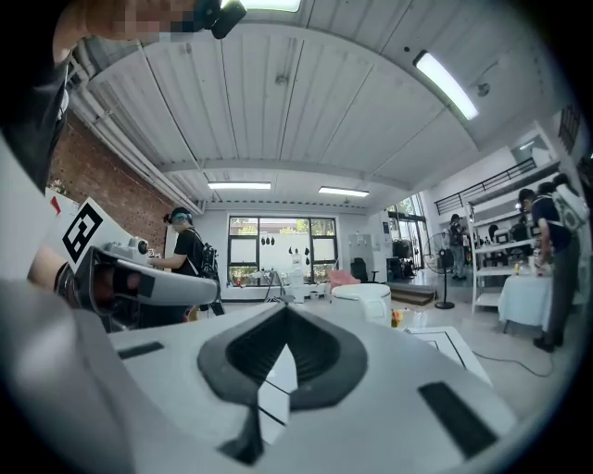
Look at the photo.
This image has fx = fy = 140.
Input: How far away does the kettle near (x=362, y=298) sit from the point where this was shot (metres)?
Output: 0.22 meters
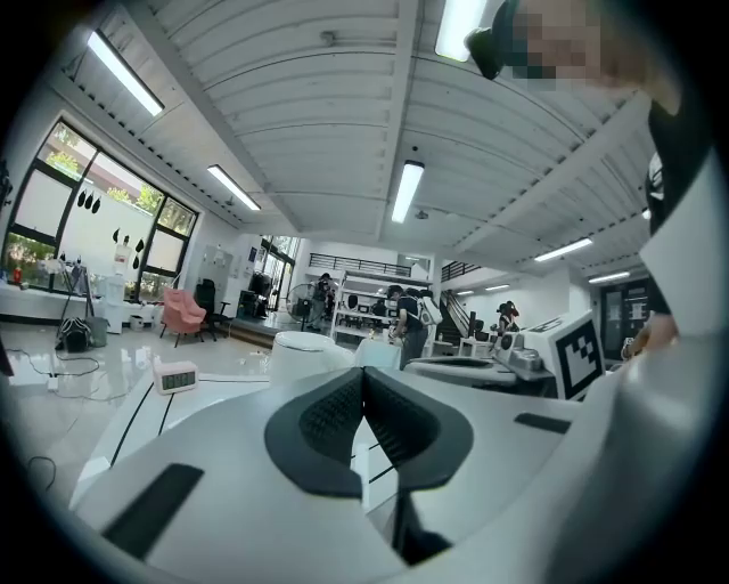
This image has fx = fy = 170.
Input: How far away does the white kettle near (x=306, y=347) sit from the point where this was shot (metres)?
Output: 0.30 meters
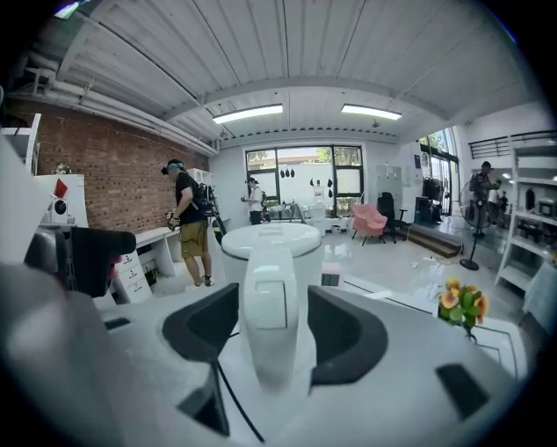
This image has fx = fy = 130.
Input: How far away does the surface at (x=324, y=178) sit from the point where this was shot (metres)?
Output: 3.58 meters
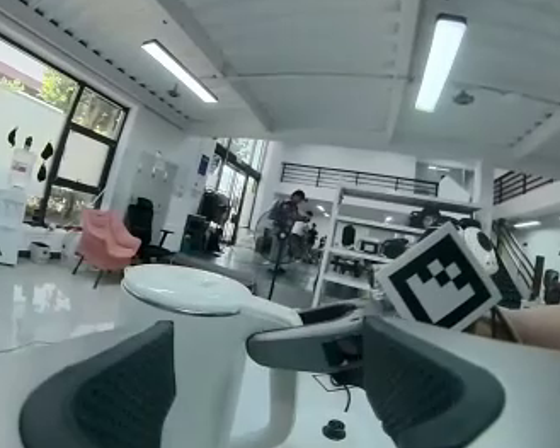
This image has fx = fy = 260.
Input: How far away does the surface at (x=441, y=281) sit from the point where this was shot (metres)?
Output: 0.16 meters
